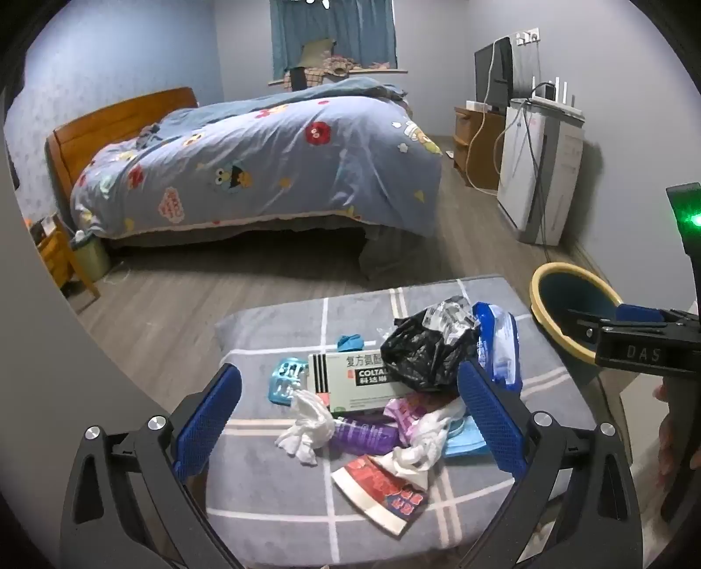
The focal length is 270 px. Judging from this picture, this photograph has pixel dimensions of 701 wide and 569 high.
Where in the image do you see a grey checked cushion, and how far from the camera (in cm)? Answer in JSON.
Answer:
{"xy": [272, 495], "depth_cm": 23.0}

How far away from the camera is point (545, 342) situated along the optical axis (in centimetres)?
34.8

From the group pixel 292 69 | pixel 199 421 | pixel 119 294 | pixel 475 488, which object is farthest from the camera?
pixel 292 69

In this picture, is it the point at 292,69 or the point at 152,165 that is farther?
the point at 292,69

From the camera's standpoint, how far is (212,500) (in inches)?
8.46

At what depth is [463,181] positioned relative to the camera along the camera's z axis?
5.210 feet

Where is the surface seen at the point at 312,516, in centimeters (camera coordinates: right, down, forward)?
(-4.1, 24.6, 21.1)

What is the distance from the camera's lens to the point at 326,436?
10.29 inches

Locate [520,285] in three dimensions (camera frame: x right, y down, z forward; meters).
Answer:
(0.584, -0.014, 0.800)

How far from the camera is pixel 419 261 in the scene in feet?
3.04

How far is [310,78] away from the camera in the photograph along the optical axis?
239.9cm

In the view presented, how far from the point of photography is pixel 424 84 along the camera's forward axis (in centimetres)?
232.4

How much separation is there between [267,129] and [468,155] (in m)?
1.22

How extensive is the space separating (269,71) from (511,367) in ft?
12.09

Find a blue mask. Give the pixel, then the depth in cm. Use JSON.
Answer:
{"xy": [464, 442], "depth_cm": 25.0}

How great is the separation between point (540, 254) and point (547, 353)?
2.632ft

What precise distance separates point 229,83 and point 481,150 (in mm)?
3260

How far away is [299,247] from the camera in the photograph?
1044mm

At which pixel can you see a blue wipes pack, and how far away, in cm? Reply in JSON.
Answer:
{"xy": [501, 346], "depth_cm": 30.2}

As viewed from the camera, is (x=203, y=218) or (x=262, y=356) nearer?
(x=262, y=356)

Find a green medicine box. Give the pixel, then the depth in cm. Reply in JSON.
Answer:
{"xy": [346, 381], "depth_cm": 29.9}

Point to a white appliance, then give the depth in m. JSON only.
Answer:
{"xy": [538, 175], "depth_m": 0.796}

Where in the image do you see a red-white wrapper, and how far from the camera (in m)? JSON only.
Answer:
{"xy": [380, 493], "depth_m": 0.218}
